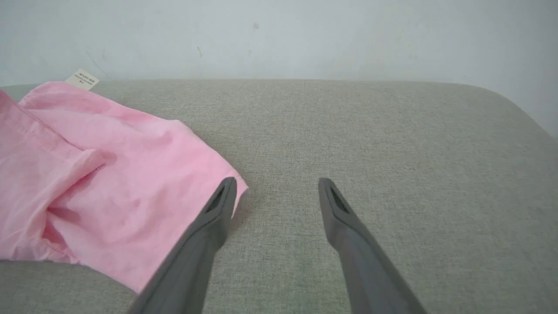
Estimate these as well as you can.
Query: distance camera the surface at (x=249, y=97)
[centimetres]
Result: 30.7cm, roughly.
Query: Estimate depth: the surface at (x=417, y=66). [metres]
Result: Roughly 0.427m from the viewpoint.
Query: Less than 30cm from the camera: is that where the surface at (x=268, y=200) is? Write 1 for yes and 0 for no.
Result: 1
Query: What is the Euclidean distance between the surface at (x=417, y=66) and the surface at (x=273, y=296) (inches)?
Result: Just about 19.4in.
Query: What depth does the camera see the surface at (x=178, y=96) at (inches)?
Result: I'd estimate 12.2in.
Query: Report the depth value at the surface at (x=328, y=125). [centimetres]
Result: About 25.3cm from the camera.
